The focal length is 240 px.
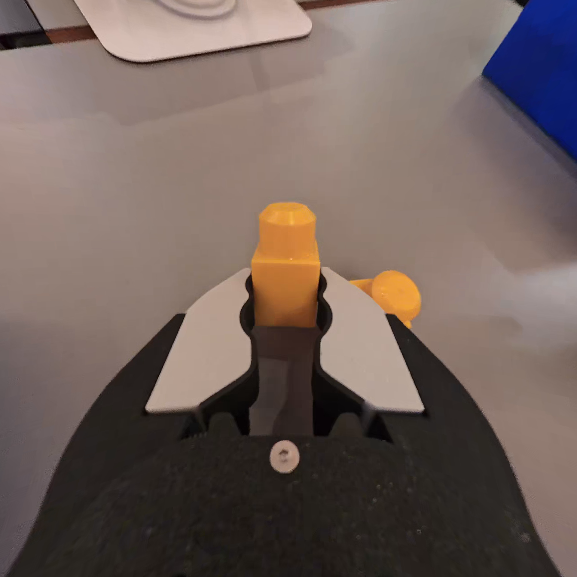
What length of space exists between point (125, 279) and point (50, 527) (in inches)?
5.29

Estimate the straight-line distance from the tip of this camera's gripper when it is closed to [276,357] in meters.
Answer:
0.055

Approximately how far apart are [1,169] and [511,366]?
1.257 feet

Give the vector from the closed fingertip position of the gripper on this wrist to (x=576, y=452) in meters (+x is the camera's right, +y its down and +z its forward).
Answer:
(0.197, 0.121, 0.022)

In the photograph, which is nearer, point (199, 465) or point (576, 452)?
point (199, 465)

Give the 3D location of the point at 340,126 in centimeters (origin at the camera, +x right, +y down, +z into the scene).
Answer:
(5.1, -15.9, 23.7)

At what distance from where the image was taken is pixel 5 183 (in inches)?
6.30

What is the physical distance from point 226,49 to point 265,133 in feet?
0.378

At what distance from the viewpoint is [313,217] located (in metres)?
0.109

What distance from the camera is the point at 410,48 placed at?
30.8 centimetres

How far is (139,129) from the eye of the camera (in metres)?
0.194

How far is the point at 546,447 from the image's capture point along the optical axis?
163 mm

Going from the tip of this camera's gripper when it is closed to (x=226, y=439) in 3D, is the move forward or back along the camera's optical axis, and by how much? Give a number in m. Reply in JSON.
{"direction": "back", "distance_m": 0.092}

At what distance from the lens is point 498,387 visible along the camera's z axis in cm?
17.2

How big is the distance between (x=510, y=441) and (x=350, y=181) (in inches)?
8.78

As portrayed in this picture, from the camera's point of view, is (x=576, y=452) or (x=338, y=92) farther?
(x=338, y=92)

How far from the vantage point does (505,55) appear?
0.952 ft

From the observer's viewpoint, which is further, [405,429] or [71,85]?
[71,85]

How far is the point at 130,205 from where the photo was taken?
6.71 inches

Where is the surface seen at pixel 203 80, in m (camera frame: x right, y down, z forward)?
(-0.079, -0.194, 0.225)

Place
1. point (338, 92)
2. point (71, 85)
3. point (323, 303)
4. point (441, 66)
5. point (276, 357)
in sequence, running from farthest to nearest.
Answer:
point (441, 66), point (338, 92), point (71, 85), point (276, 357), point (323, 303)

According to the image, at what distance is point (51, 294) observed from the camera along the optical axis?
0.143m

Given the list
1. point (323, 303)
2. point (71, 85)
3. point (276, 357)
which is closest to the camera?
point (323, 303)

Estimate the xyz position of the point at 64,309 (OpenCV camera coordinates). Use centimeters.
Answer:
(-13.1, 1.2, 14.1)

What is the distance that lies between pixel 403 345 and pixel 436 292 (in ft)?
0.449

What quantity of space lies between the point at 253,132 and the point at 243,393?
0.222 metres

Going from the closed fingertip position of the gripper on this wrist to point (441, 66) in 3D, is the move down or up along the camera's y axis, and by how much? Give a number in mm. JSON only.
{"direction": "up", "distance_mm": 272}
